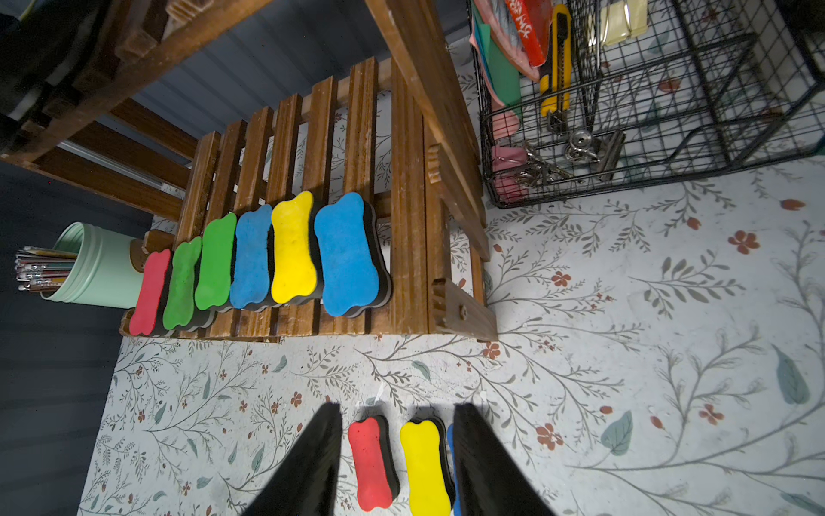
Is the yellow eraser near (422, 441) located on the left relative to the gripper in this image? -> no
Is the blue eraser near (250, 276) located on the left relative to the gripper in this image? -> yes
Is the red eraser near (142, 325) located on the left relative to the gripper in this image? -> yes
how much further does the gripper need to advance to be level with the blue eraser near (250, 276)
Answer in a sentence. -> The remaining forward travel before the fingers are even with the blue eraser near (250, 276) is 11.7 centimeters.
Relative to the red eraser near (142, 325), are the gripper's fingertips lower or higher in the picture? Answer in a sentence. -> In the picture, the gripper's fingertips appear lower than the red eraser near (142, 325).
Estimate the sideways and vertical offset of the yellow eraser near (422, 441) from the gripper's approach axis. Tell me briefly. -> Shift 2.1 centimeters right and 17.8 centimeters down.
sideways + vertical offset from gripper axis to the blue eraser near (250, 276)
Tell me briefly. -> The gripper should go 10.9 centimeters left and 2.0 centimeters down.
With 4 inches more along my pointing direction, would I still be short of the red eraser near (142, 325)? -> yes
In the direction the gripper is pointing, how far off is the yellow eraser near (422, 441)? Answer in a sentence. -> Ignoring sideways offset, the yellow eraser near (422, 441) is ahead of the fingertips along the gripper's pointing direction by 10.5 centimeters.
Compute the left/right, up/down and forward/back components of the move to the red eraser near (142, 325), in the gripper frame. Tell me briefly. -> It's 22.4 centimeters left, 7.7 centimeters down and 13.4 centimeters forward.
